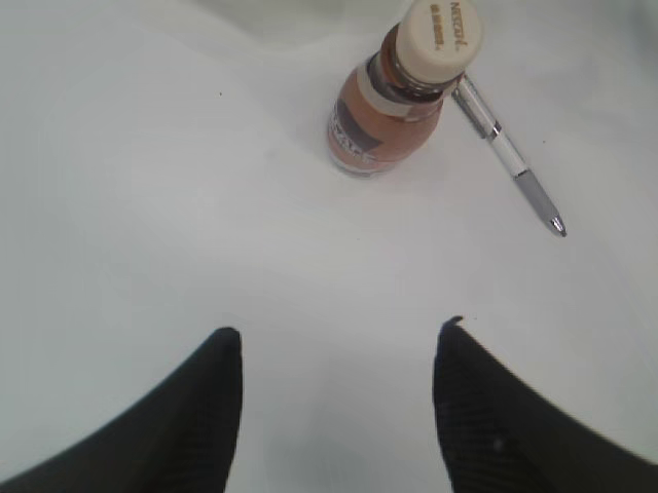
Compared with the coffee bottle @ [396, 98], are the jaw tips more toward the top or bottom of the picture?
bottom
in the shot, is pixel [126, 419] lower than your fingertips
yes
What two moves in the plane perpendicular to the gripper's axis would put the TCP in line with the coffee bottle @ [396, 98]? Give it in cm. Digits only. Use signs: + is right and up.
2.7, 4.6
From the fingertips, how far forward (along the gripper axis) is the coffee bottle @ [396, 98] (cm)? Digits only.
13.7
